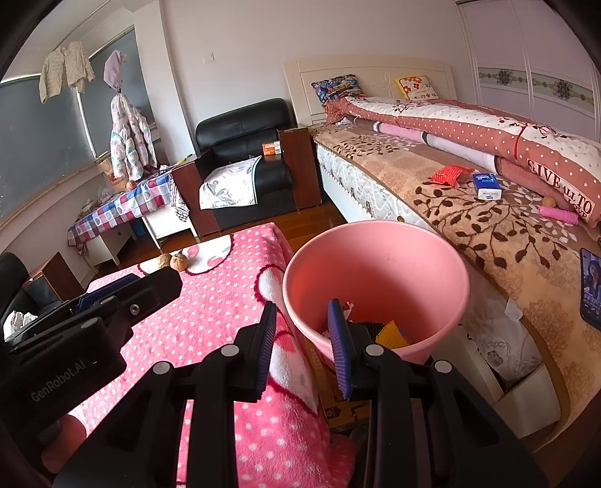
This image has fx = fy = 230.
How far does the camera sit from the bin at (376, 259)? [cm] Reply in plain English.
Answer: Depth: 36.4 cm.
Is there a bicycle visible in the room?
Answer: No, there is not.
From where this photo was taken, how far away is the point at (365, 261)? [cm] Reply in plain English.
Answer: I'd say 36.6 cm.
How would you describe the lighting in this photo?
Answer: Bright and fairly even
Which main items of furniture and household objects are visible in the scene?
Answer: The scene contains a bed with pillows and bedding, a black armchair, a cloth-covered desk, hanging clothes, a pink tub and a pink polka-dot blanket.
